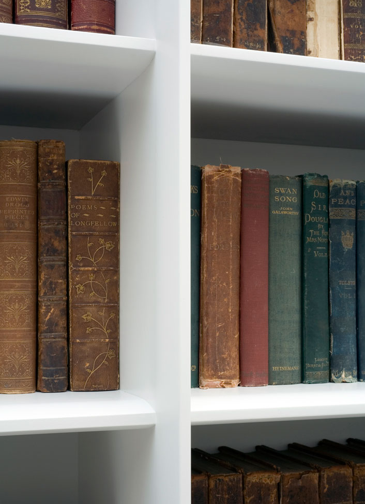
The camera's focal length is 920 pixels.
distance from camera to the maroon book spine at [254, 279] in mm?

811

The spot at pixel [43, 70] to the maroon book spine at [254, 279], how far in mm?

255

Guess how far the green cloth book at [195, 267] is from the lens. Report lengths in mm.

800

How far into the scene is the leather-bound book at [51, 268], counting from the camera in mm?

801

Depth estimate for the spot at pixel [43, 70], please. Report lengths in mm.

757

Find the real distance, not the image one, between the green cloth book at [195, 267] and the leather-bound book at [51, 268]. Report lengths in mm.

126

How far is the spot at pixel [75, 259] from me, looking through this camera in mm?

798

